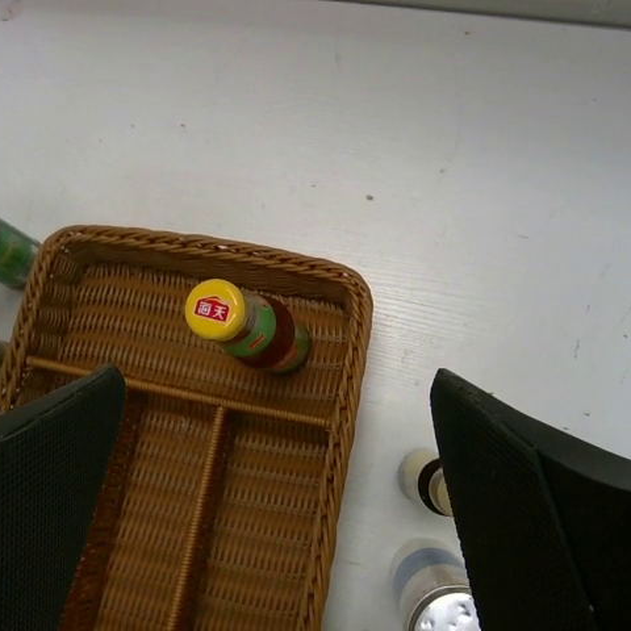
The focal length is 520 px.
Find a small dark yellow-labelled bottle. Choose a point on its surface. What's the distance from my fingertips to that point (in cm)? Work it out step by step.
Where the fingertips would meet: at (275, 380), depth ~ 14.9 cm
Small dark yellow-labelled bottle: at (254, 327), depth ~ 30.2 cm
Forward = object depth - fingertip depth = 30.2 - 14.9 = 15.3 cm
Right of the fingertips ~ -1.9 cm
Down from the fingertips ~ -1.4 cm
Straight-line distance = sqrt(forward**2 + right**2 + down**2) = sqrt(15.3**2 + (-1.9)**2 + (-1.4)**2) = 15.5 cm
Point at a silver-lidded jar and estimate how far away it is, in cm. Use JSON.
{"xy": [430, 581], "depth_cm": 30.7}
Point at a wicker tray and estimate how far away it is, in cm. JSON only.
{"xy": [213, 531], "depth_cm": 43.2}
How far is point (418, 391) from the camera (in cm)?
45.0
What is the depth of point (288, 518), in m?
0.431
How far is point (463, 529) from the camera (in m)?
0.120
